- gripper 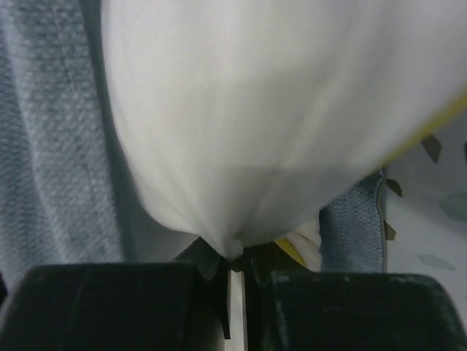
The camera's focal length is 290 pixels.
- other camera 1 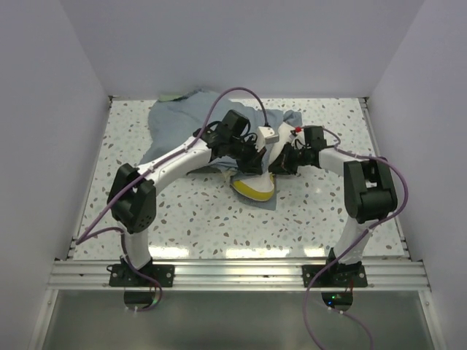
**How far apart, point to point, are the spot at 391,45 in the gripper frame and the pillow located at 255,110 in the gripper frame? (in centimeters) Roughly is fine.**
5 centimetres

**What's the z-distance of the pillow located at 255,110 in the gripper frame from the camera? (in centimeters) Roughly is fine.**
9 centimetres

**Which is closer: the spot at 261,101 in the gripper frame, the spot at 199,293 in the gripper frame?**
the spot at 199,293 in the gripper frame

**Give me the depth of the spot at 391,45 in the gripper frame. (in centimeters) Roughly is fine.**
9 centimetres

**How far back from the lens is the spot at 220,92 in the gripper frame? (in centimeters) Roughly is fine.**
8 centimetres

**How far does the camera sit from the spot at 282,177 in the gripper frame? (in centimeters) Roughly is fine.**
9 centimetres

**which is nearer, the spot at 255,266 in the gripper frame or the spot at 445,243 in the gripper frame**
the spot at 255,266 in the gripper frame

